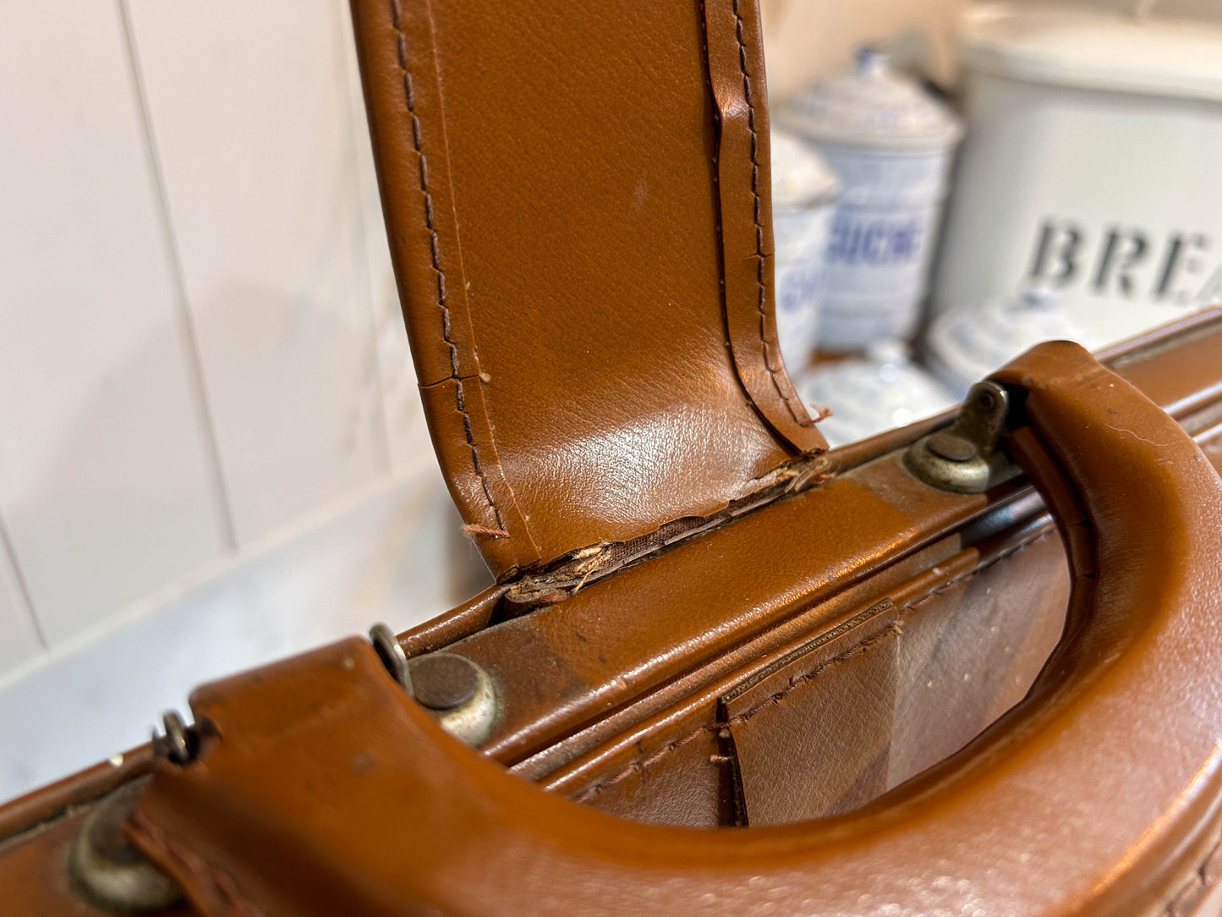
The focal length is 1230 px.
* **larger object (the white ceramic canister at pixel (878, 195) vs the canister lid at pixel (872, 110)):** The white ceramic canister.
